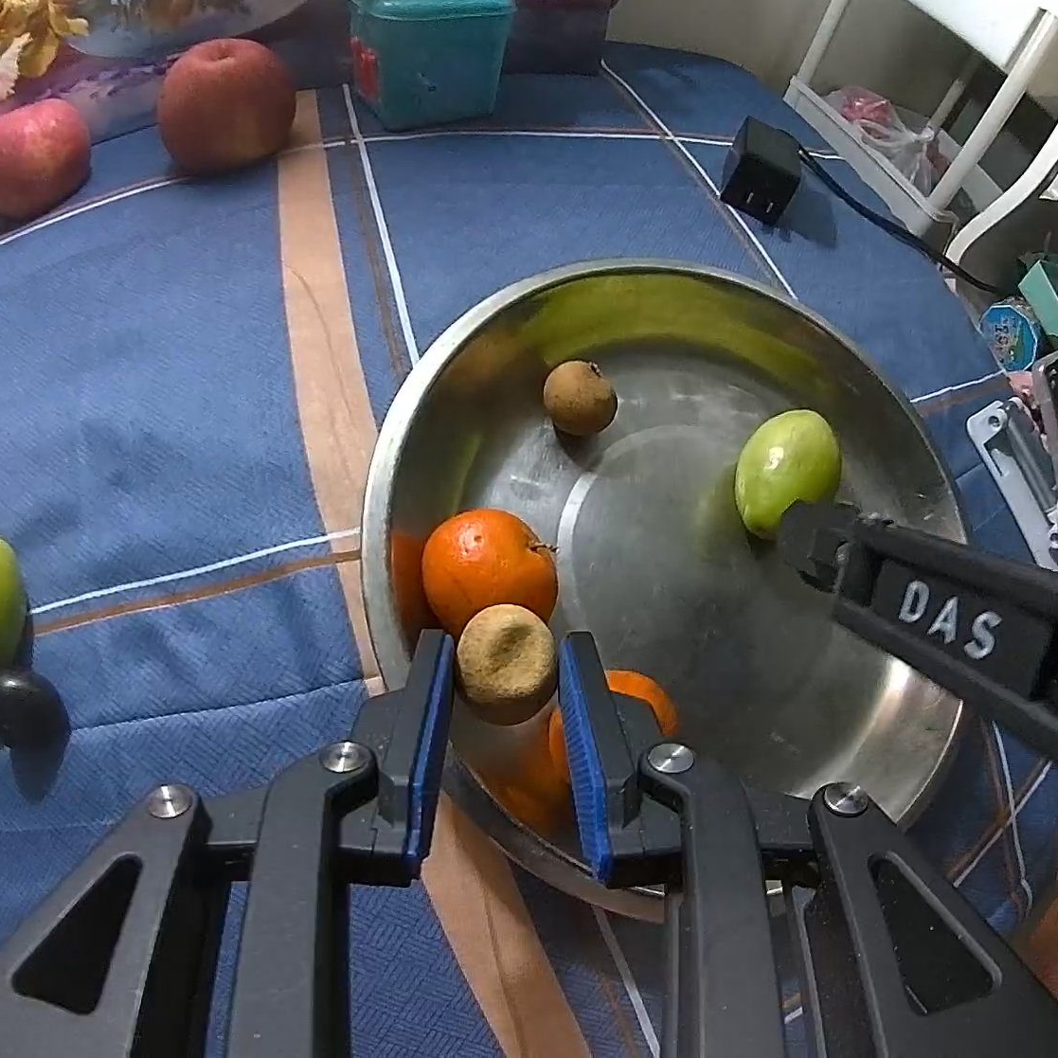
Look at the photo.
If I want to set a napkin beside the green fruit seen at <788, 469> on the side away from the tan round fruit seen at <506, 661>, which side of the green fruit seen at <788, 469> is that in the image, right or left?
right
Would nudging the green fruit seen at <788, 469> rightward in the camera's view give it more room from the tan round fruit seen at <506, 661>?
yes
